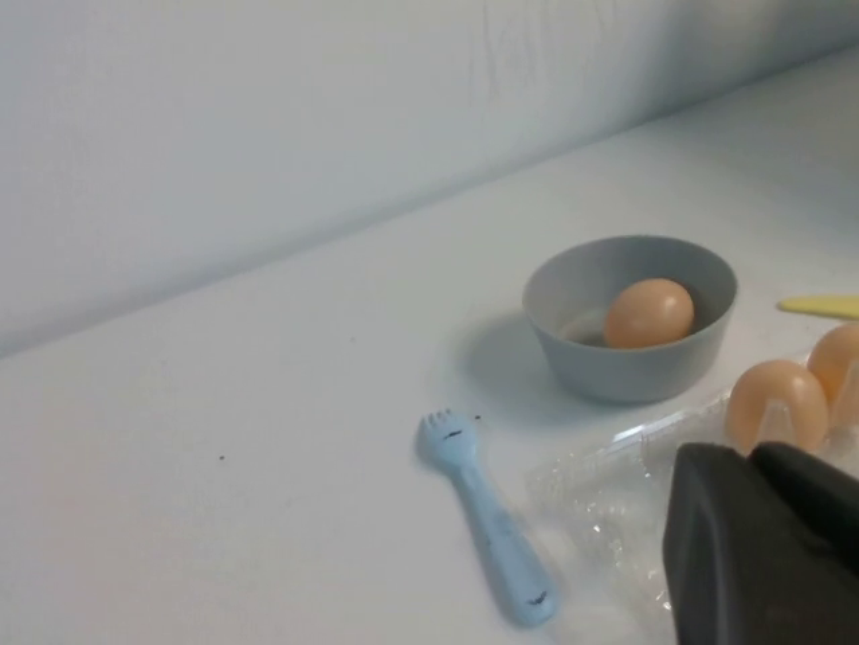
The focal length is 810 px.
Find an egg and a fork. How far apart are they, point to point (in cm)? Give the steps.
Egg: pixel (651, 315), depth ≈ 46.8 cm
Fork: pixel (448, 436), depth ≈ 47.8 cm
Offset in the image plane ≈ 13.6 cm
Depth offset = 47.8 - 46.8 = 1.0 cm
Distance = √(offset in the image plane² + depth offset²) = √(13.6² + 1.0²) = 13.6 cm
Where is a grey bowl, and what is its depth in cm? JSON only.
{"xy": [571, 292], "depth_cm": 54.8}
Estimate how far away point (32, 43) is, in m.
0.571
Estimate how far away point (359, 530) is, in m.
0.441
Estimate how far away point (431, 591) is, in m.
0.398
